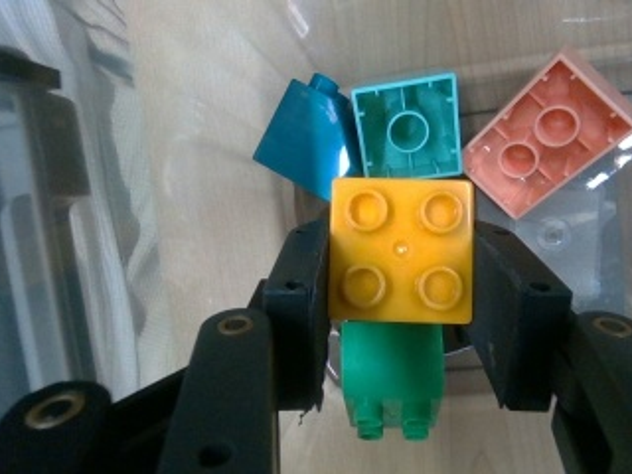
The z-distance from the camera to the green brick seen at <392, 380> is 5 inches.
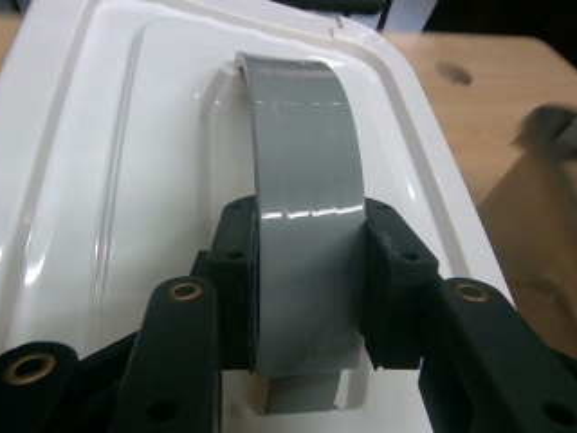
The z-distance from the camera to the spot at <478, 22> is 53 inches.
